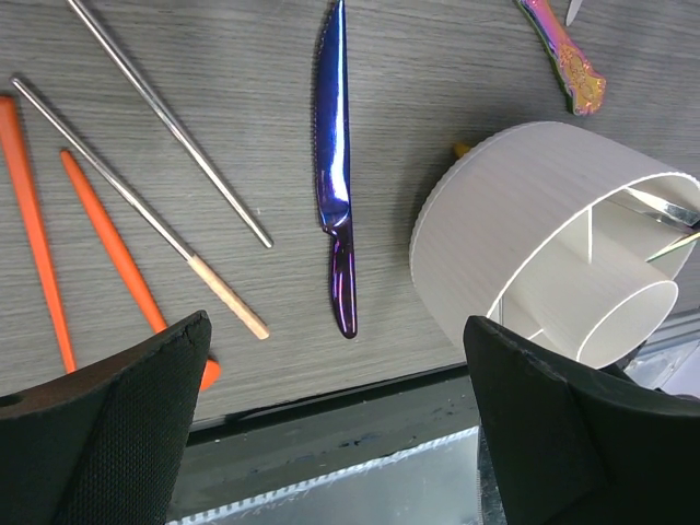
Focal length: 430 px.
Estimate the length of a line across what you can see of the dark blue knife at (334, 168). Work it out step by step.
True size ≈ 1.8 cm
Edges: (316, 170), (349, 168)
Size in pixels = sqrt((349 - 316)^2 + (170 - 168)^2) = 33 px
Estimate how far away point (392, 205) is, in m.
0.264
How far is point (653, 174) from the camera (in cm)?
18.4
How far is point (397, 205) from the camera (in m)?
0.265
